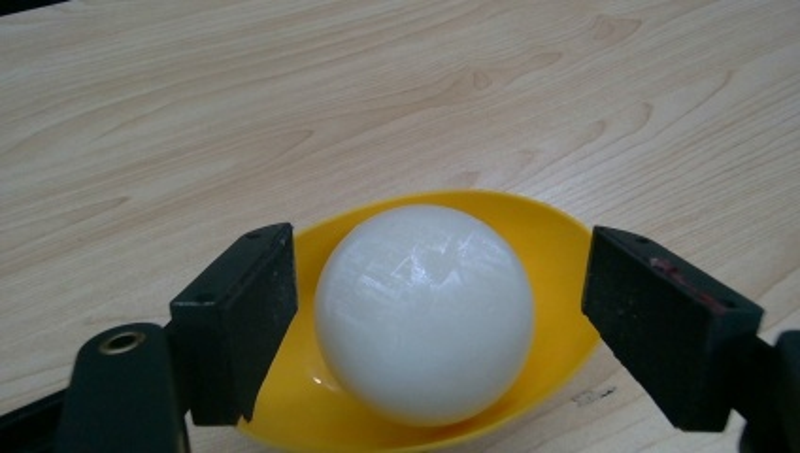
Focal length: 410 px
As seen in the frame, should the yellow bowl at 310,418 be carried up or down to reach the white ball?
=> up
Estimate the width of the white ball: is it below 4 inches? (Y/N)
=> Y
